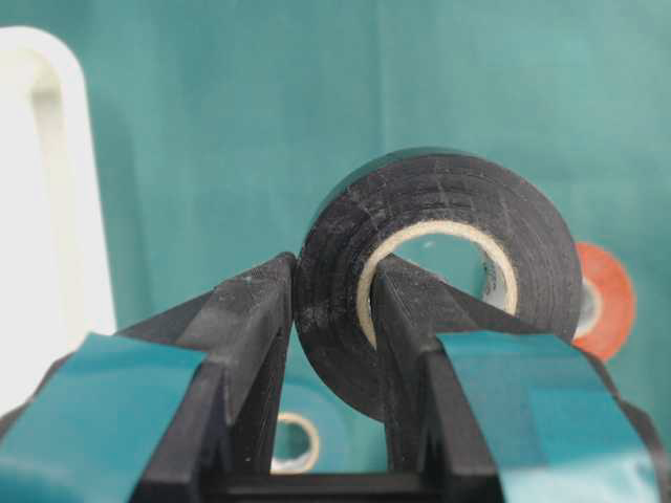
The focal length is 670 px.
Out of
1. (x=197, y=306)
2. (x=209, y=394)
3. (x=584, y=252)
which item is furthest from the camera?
(x=584, y=252)

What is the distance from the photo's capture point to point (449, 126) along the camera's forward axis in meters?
0.39

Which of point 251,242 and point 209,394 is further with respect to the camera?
point 251,242

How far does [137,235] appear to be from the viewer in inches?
15.28

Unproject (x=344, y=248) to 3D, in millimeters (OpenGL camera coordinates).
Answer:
(4, -1, -146)

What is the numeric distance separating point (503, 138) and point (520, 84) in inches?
1.31

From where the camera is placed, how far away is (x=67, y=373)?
8.2 centimetres

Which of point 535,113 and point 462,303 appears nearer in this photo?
point 462,303

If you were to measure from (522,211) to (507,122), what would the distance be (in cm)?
26.6

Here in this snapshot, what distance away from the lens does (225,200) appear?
0.39 metres

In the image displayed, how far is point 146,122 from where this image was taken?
0.39m

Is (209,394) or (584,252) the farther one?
(584,252)

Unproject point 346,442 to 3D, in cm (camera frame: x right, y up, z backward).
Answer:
(1.2, -11.2, -38.0)

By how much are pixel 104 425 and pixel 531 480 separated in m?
0.05

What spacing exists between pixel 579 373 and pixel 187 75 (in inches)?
13.24

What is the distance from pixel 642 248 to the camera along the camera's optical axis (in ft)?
1.30

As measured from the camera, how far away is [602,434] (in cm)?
7.4

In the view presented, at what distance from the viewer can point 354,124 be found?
0.39m

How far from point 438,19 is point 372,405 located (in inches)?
11.45

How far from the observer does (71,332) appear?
0.39 meters

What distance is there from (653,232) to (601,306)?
0.06 meters

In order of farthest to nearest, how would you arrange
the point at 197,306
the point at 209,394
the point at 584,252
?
1. the point at 584,252
2. the point at 197,306
3. the point at 209,394

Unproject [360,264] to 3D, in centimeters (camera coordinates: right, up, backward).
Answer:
(0.8, -0.4, -14.6)
